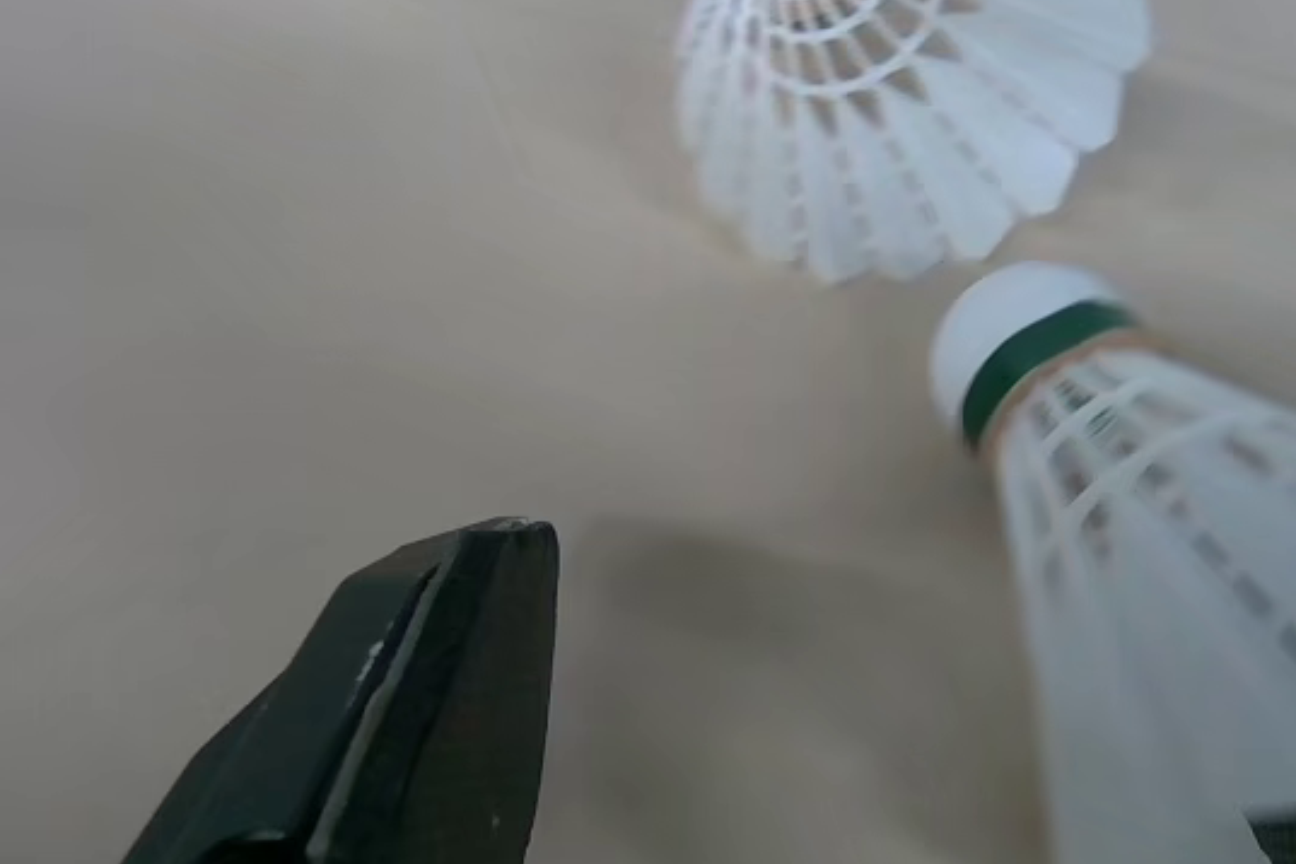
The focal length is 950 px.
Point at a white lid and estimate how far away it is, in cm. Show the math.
Position in the image: (1019, 295)
Edge pixels: (932, 379), (1079, 270)
Size in pixels = sqrt((1079 - 932)^2 + (379 - 270)^2) = 183 px
Actual size: about 2.1 cm
Distance from the camera = focal length * actual size / size in pixels = 950 * 2.1 / 183 = 10.9 cm
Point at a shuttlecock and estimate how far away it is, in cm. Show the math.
Position in the image: (911, 44)
Edge pixels: (681, 77), (1123, 77)
Size in pixels = 1123 - 681 = 442 px
Actual size: about 5.9 cm
Distance from the camera = focal length * actual size / size in pixels = 950 * 5.9 / 442 = 12.7 cm
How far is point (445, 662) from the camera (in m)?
0.067
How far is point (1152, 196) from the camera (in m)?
0.125
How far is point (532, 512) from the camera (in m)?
0.103
